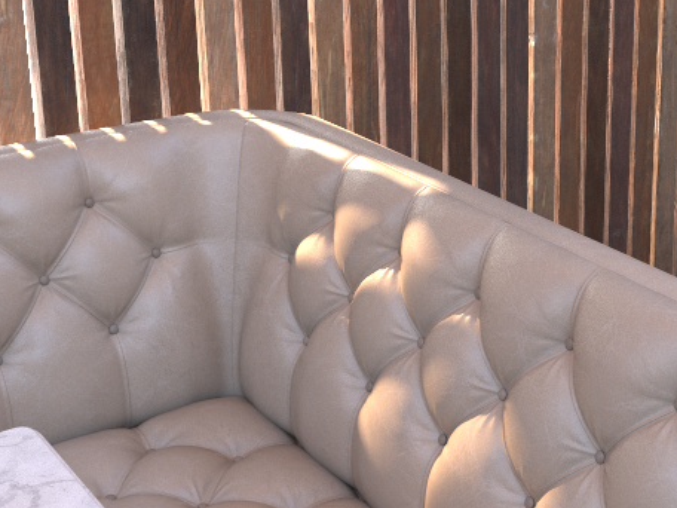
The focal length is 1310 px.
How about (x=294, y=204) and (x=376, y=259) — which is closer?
(x=376, y=259)

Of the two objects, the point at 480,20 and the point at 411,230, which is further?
the point at 480,20

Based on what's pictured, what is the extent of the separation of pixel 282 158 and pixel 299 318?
34cm

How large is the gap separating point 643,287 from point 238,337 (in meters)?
1.14

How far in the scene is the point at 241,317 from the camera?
9.40 ft

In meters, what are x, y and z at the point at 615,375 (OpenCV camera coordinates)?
(0.40, 0.18, 1.92)

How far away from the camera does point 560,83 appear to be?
3.58 m

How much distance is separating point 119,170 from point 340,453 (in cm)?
74

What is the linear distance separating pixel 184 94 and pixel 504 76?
0.93 meters

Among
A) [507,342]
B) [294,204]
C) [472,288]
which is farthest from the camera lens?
[294,204]

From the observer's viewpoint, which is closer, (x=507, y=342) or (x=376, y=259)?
(x=507, y=342)

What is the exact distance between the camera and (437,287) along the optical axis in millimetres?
2294

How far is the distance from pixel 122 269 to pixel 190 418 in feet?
1.10

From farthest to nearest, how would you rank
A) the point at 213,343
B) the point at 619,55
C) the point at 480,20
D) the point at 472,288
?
the point at 619,55 → the point at 480,20 → the point at 213,343 → the point at 472,288

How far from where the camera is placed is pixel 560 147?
3652 millimetres

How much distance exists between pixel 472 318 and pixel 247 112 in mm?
907

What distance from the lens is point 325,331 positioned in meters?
2.58

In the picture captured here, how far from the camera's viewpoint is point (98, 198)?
276cm

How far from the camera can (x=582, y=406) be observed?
6.53 feet

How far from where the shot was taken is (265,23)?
120 inches

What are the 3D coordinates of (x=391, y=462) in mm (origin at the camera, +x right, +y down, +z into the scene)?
(95, 366, 2374)

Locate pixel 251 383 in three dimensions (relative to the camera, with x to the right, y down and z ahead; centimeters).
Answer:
(-18, 27, 281)

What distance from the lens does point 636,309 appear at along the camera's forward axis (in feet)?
6.31
